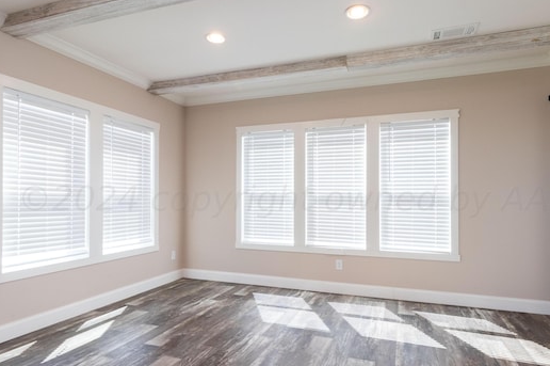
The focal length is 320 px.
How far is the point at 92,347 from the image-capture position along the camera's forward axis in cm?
284

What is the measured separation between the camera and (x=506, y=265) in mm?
3550

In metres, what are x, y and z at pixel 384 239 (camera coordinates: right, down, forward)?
(1.44, 0.74, 4.10)

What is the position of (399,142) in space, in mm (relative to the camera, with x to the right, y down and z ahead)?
(1612, -516, 4107)

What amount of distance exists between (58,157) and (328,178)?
3166 mm

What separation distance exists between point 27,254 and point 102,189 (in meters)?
1.05

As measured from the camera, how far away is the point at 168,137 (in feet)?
16.7

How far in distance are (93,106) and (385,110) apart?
355 centimetres

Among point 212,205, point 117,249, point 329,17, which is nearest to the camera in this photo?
point 329,17

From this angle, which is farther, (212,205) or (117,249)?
(212,205)

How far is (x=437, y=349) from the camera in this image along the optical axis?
2630 mm

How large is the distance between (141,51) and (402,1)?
2.72m

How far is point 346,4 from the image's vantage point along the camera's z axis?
2.73 metres

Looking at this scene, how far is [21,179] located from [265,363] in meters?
2.86

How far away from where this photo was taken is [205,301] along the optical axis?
4.05 metres

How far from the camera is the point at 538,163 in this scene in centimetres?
349

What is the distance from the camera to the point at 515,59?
3574mm

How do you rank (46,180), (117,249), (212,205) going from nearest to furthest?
(46,180)
(117,249)
(212,205)

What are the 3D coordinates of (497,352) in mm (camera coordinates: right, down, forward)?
(1881, 1433, 2538)

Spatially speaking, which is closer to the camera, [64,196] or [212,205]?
[64,196]

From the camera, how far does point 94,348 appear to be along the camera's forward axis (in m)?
2.82

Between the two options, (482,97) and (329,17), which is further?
(482,97)

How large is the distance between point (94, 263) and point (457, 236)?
14.2 ft
